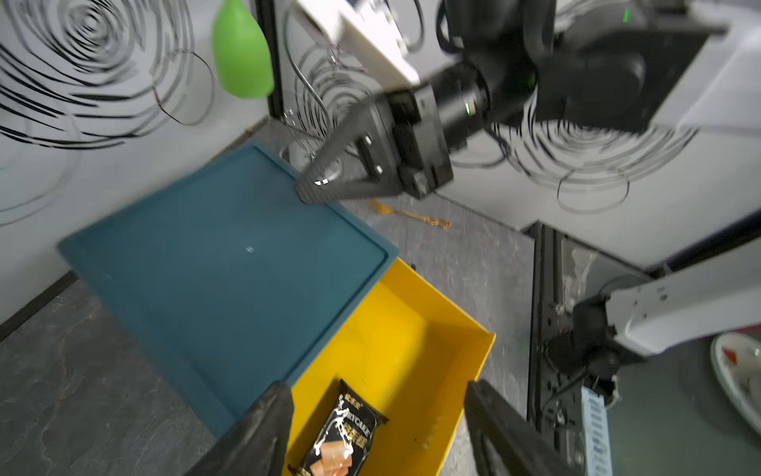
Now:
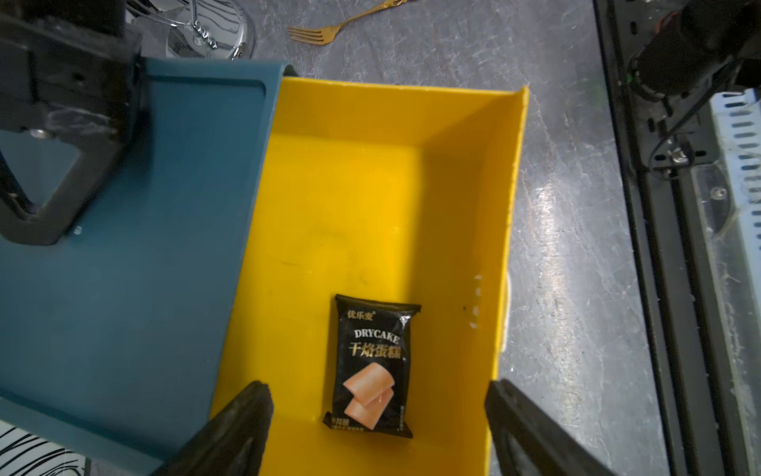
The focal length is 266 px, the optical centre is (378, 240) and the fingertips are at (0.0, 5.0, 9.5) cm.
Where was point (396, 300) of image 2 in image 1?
[375, 406]
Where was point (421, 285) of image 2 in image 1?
[395, 406]
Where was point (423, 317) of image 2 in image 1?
[385, 429]
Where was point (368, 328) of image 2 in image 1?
[353, 413]
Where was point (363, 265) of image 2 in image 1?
[367, 370]
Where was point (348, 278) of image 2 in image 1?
[354, 373]
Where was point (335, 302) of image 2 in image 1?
[339, 383]
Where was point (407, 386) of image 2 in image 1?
[357, 474]
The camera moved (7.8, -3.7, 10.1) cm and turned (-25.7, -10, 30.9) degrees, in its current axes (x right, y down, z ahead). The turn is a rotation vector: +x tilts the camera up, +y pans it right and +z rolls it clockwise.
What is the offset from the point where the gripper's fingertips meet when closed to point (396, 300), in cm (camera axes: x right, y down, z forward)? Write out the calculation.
Same point in image 1: (375, 406)
Lens distortion: small, but non-square pixels can throw off triangulation
Depth ≈ 17.7 cm
Right of the camera ≈ 1.2 cm
Down from the camera ≈ 3.7 cm
From the fingertips = (right, down, depth) - fingertips = (1.2, 3.7, 17.7) - (0.0, 5.0, 9.5) = (1.2, -1.3, 8.2) cm
Between the fingers? no
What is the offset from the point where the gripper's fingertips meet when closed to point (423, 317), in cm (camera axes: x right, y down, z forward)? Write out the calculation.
Same point in image 1: (385, 429)
Lens distortion: small, but non-square pixels can throw off triangulation
Depth ≈ 17.5 cm
Right of the camera ≈ 3.0 cm
Down from the camera ≈ 4.7 cm
From the fingertips = (right, down, depth) - fingertips = (3.0, 4.7, 17.5) - (0.0, 5.0, 9.5) = (3.0, -0.3, 8.0) cm
Between the fingers? no
